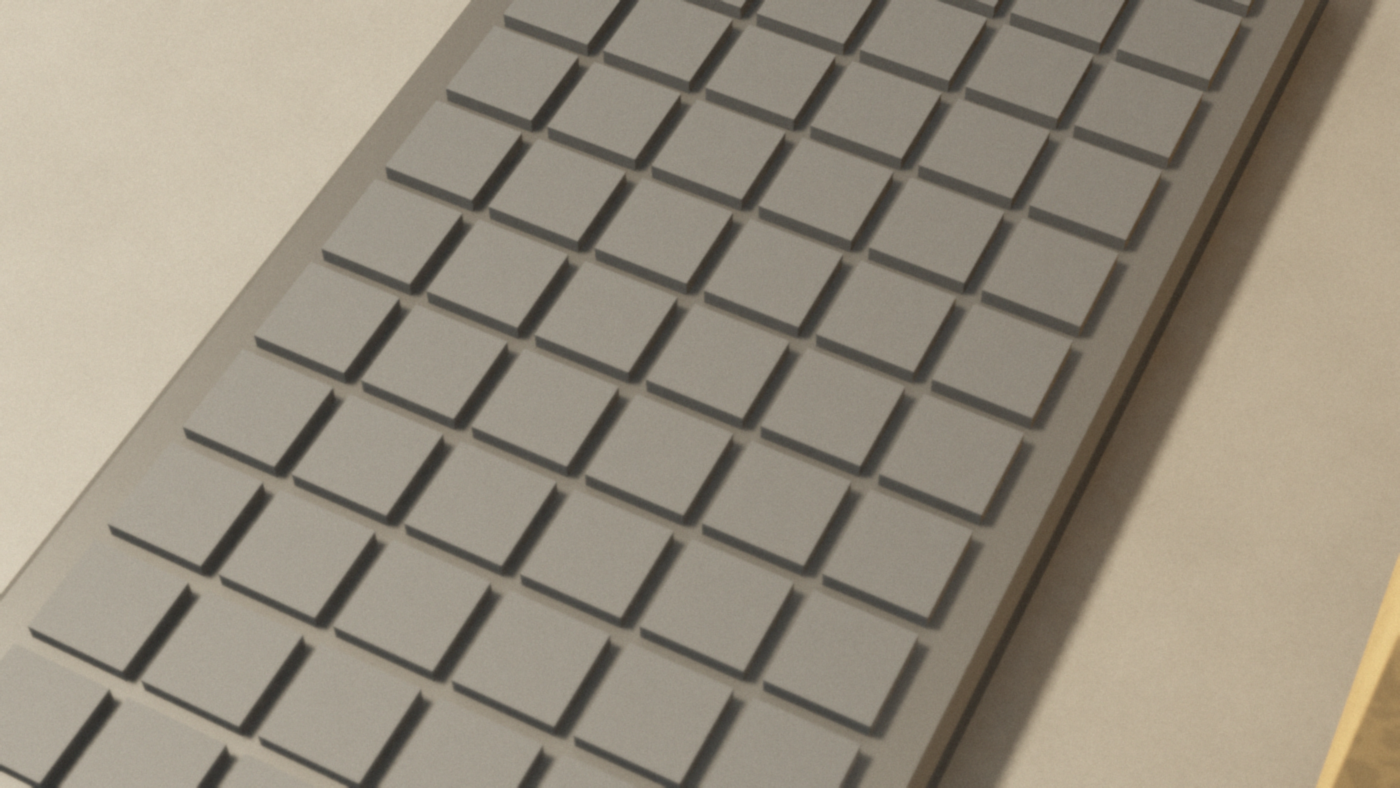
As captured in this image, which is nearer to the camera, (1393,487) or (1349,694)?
(1349,694)

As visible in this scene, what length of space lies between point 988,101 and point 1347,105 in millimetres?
67

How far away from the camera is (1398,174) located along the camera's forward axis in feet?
1.317

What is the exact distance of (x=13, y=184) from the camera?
1.325 feet

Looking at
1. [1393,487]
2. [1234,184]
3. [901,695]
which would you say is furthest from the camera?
[1234,184]

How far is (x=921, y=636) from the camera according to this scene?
13.13 inches

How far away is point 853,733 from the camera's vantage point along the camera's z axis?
1.065 feet

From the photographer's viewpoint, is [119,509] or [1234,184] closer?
[119,509]

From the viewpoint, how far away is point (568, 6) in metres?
0.403

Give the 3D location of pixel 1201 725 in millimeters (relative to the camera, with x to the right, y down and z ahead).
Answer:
(71, 47, 340)

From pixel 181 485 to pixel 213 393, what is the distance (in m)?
0.017

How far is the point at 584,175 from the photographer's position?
0.381m

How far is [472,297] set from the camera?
0.366 m

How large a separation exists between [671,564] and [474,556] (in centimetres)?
2.8

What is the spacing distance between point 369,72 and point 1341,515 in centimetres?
18.0

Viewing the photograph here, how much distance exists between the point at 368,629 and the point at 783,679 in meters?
0.058

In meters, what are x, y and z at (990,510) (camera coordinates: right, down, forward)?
(0.042, 0.017, 0.346)

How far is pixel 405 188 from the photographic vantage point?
1.258ft

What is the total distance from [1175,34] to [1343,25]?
4.3cm

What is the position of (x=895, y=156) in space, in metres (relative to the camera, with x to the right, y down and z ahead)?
(0.031, -0.038, 0.382)

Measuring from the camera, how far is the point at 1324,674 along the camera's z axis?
34.5 centimetres

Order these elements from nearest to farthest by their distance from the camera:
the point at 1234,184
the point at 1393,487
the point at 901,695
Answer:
the point at 901,695 < the point at 1393,487 < the point at 1234,184
